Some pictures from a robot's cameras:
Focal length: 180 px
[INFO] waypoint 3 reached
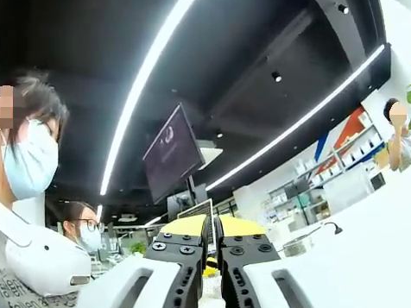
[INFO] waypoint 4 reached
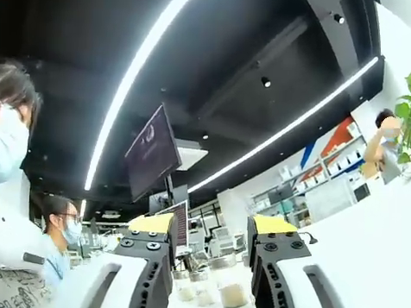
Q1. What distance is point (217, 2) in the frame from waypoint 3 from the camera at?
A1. Roughly 5.5 feet

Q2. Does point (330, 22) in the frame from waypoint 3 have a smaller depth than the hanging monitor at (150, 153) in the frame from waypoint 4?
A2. No

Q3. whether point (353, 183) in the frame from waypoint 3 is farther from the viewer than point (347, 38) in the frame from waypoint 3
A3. No

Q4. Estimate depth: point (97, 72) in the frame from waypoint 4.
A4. Roughly 7.1 feet

